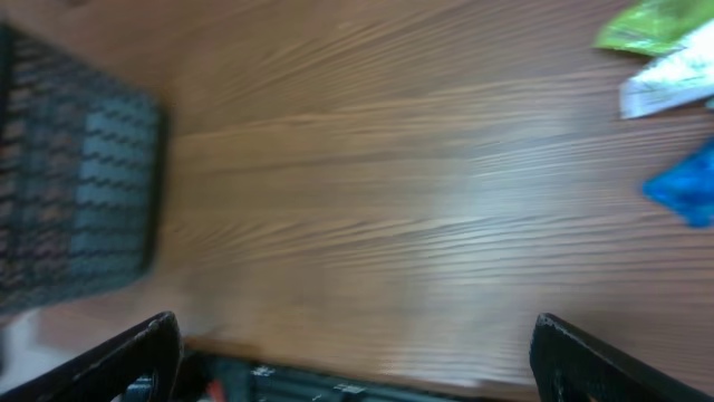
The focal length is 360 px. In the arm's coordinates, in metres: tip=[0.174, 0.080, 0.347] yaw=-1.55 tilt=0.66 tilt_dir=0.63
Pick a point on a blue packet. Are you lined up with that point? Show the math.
Blue packet: pixel (681, 189)
Spot straight below the gripper: (481, 259)
Gap right in the picture ≈ 0.185 m
Gap up in the picture ≈ 0.072 m
Picture right, in the arm's axes = (cos(yaw), sin(yaw)) = (cos(-1.55), sin(-1.55)) = (0.021, -1.000)
Picture up, in the arm's axes = (-sin(yaw), cos(yaw)) = (1.000, 0.021)
Move = gap right × picture right + gap up × picture up = 0.185 × (0.021, -1.000) + 0.072 × (1.000, 0.021) = (0.076, -0.183) m
New position = tip + move = (0.174, 0.080) + (0.076, -0.183) = (0.250, -0.103) m
Distance to move = √(0.076² + (-0.183)²) = 0.198 m
Lined up (within 0.02 m)? 0.198 ≥ 0.02, so no
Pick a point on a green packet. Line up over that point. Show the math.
Green packet: pixel (645, 31)
Spot straight below the gripper: (481, 259)
Gap right in the picture ≈ 0.166 m
Gap up in the picture ≈ 0.233 m
Picture right, in the arm's axes = (cos(yaw), sin(yaw)) = (cos(-1.55), sin(-1.55)) = (0.021, -1.000)
Picture up, in the arm's axes = (-sin(yaw), cos(yaw)) = (1.000, 0.021)
Move = gap right × picture right + gap up × picture up = 0.166 × (0.021, -1.000) + 0.233 × (1.000, 0.021) = (0.236, -0.161) m
New position = tip + move = (0.174, 0.080) + (0.236, -0.161) = (0.410, -0.081) m
Distance to move = √(0.236² + (-0.161)²) = 0.286 m
Already lined up (within 0.02 m)? 0.286 ≥ 0.02, so no
